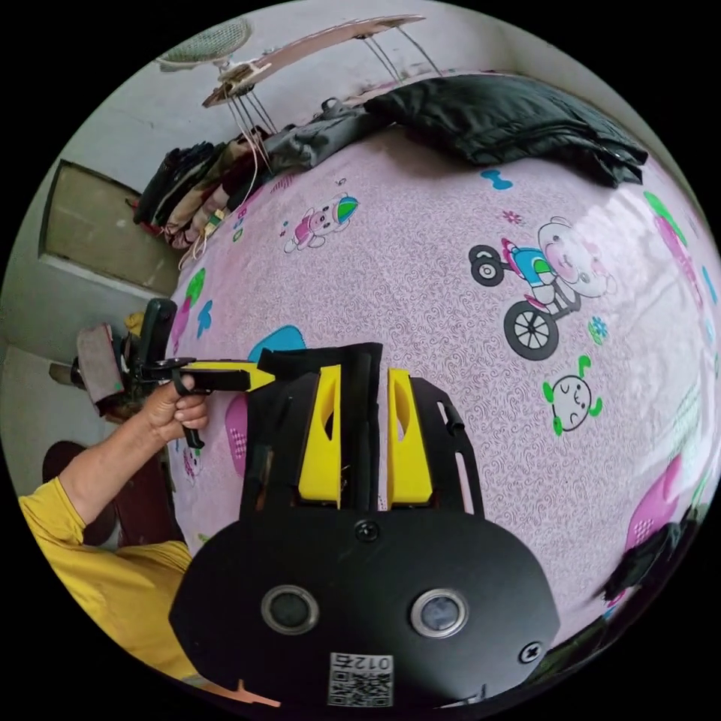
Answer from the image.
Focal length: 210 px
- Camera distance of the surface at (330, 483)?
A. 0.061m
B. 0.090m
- A. 0.061m
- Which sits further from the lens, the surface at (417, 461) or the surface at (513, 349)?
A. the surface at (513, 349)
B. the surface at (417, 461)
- A. the surface at (513, 349)
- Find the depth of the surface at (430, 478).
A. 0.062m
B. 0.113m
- A. 0.062m
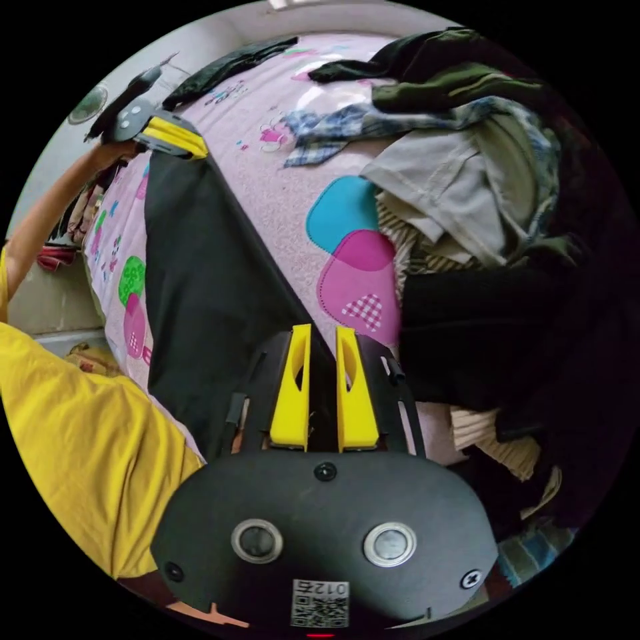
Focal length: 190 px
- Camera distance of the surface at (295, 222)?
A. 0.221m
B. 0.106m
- A. 0.221m
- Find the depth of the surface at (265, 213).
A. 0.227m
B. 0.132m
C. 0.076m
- A. 0.227m
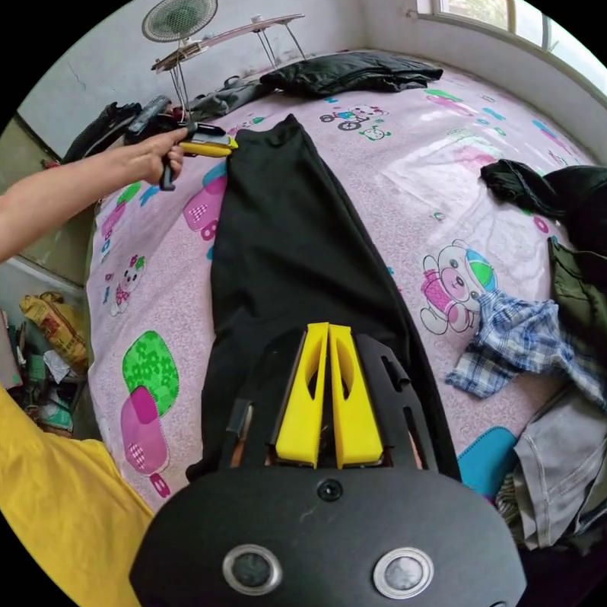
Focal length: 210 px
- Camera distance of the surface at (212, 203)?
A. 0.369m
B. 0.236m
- A. 0.369m
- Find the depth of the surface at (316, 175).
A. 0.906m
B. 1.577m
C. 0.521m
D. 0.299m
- D. 0.299m
